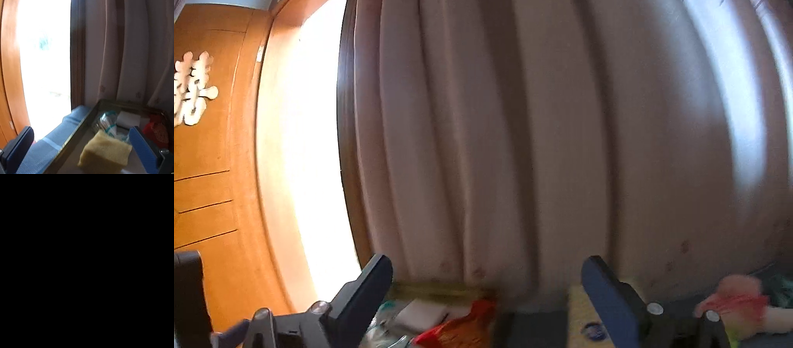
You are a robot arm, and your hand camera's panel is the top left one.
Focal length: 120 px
From the camera, the white sponge near 128,120 is more distant than the tray near 54,161 by 118 millimetres.
From the camera, the surface at 79,6 is more distant than the surface at 24,148 by 253 millimetres.
From the camera, the surface at 85,100 is more distant than the yellow sponge near 106,155 by 299 millimetres.
The camera sees the surface at 98,19 at a depth of 309 millimetres.
Of the surface at 94,163 and the surface at 30,42, the more remote from the camera is the surface at 30,42.
In this image, the depth of the surface at 33,37 is roughly 1015 millimetres.
The distance separating the tray near 54,161 and the white sponge near 128,120 is roughly 181 millimetres.
